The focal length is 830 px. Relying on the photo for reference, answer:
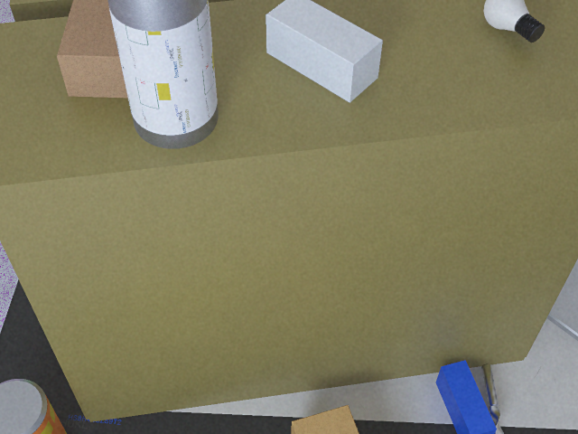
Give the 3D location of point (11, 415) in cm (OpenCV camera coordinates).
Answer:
(-26.6, 19.0, 78.8)

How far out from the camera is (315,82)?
64.0 centimetres

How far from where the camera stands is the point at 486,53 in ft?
2.168

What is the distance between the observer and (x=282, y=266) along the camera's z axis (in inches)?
28.29

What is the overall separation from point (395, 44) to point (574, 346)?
491 millimetres

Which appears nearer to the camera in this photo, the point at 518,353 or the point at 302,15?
the point at 302,15

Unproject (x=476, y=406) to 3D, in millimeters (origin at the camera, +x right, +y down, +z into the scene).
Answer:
(200, 202, 884)

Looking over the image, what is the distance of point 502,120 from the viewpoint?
2.027 ft

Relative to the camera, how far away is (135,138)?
1.983ft

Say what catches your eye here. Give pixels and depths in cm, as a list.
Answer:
- block [323, 47]: 60.6 cm
- bulb [513, 18]: 65.3 cm

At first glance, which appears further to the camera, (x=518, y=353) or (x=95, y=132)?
(x=518, y=353)

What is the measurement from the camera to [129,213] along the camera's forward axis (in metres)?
0.626

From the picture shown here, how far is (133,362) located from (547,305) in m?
0.428

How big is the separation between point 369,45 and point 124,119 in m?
0.190

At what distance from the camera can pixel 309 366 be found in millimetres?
886

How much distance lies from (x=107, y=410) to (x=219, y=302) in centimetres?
23.7

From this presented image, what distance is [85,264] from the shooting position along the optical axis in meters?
0.670
